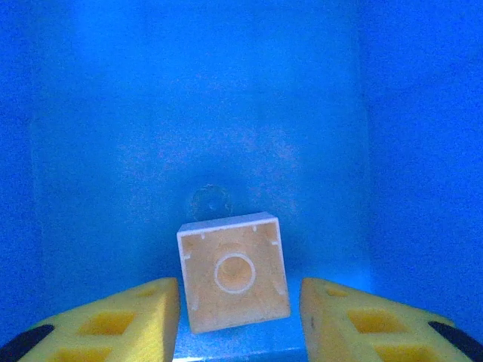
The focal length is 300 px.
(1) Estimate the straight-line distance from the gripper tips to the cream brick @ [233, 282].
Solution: approx. 5 millimetres
